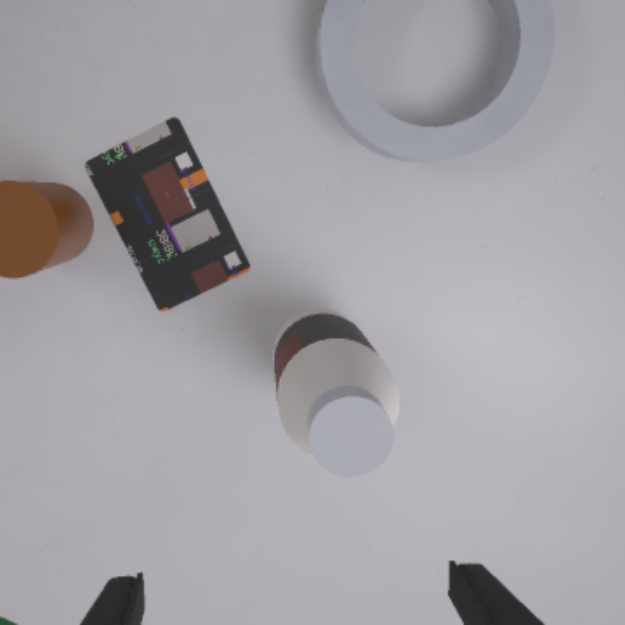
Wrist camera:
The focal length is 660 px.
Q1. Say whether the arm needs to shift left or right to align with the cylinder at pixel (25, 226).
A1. Left.

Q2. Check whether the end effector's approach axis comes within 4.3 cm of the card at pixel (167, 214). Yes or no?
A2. No.

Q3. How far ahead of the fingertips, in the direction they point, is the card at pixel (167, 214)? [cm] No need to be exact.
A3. 21 cm.

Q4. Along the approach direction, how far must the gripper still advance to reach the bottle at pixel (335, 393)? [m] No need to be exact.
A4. 0.10 m.

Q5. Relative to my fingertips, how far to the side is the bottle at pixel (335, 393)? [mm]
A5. Right: 22 mm.

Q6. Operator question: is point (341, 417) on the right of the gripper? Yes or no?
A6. Yes.

